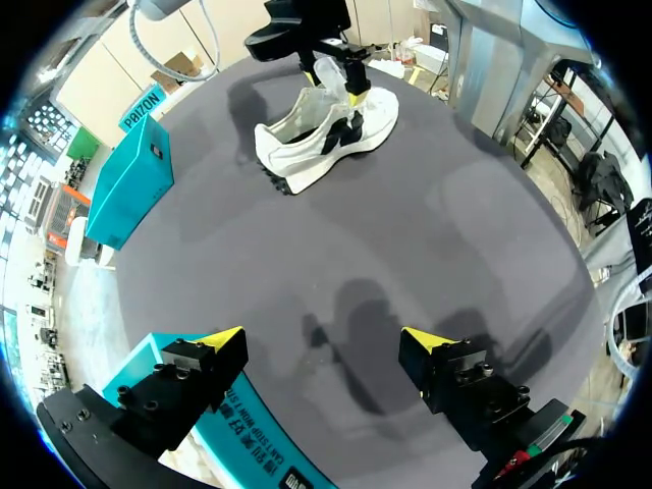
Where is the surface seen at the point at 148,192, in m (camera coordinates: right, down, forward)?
(-0.453, -0.147, 0.402)

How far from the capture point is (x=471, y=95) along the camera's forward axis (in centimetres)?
45.2

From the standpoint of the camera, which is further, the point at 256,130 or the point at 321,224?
the point at 321,224

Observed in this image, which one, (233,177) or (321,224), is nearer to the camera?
(321,224)

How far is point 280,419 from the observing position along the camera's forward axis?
24.3 centimetres

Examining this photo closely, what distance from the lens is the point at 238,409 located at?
20.4 centimetres

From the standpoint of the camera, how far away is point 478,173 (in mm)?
297

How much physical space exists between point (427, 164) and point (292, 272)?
0.286 meters

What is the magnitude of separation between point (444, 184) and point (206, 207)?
1.466 feet

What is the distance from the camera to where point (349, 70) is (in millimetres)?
188

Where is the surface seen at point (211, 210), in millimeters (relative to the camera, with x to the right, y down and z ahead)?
(-224, -77, 381)

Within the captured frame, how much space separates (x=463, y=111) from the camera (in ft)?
1.771

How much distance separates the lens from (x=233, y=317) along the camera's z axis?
30.6 cm

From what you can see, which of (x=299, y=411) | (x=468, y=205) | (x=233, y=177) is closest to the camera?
(x=299, y=411)

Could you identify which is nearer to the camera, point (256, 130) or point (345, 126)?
point (256, 130)

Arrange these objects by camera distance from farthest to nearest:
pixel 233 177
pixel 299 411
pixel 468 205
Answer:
pixel 233 177
pixel 468 205
pixel 299 411

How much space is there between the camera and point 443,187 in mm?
303

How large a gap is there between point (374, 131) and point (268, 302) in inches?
12.82

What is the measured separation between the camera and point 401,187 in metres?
0.317

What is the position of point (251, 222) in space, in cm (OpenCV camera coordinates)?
(-12.5, -4.5, 35.1)

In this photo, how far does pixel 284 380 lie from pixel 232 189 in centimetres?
34.9

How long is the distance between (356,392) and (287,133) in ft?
1.327

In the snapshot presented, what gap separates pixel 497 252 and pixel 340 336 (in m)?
0.271
